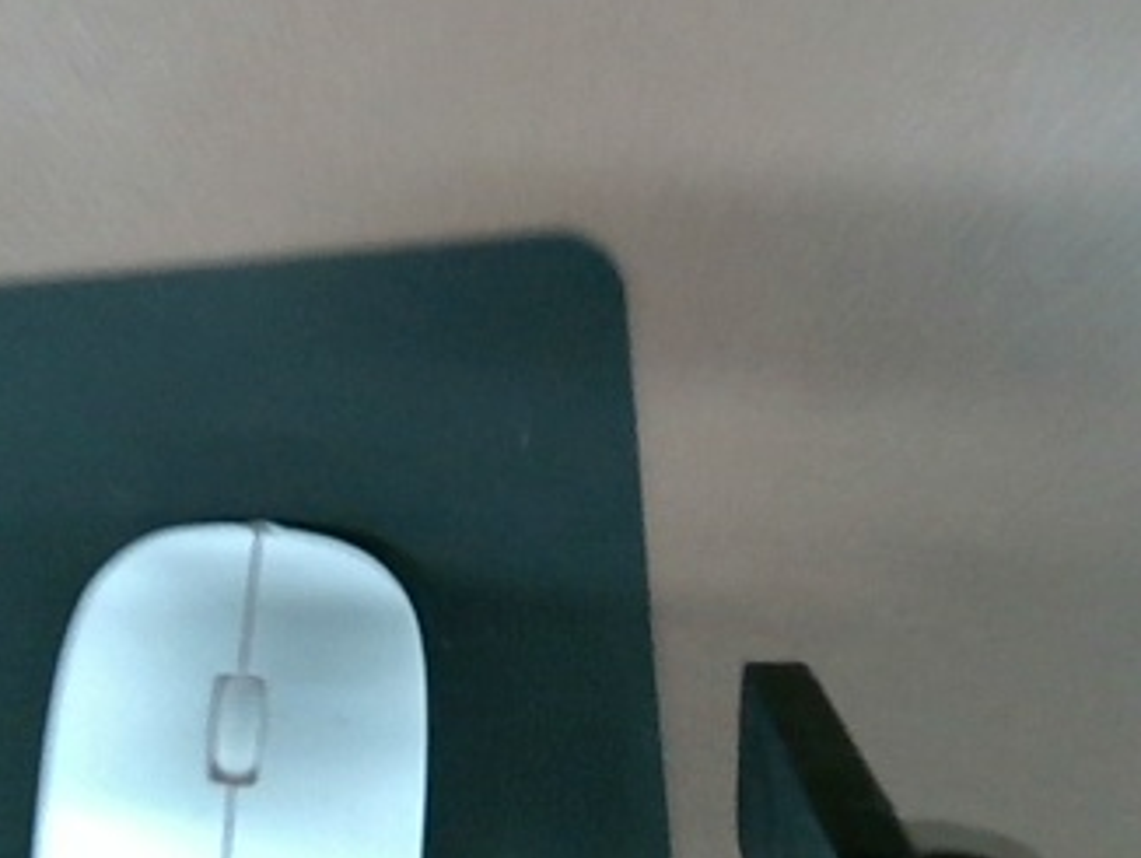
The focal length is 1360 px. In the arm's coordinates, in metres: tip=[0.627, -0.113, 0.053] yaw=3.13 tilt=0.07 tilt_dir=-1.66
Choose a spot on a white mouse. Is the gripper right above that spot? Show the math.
White mouse: at (225, 775)
Where the gripper would land: (355, 659)
Gap right in the image: about -0.019 m
Gap up in the image: about -0.015 m
Image right, in the arm's axes = (cos(yaw), sin(yaw)) = (cos(3.13), sin(3.13)) = (-1.000, 0.012)
Image up, in the arm's axes = (-sin(yaw), cos(yaw)) = (-0.012, -1.000)
Move = gap right * image right + gap up * image up = -0.019 * (-1.000, 0.012) + (-0.015) * (-0.012, -1.000) = (0.019, 0.015) m
Target = tip + move = (0.627, -0.113) + (0.019, 0.015) = (0.646, -0.098) m
Distance to move = sqrt(0.019^2 + 0.015^2) = 0.024 m
Lined up (within 0.02 m)? 0.024 >= 0.02, so no
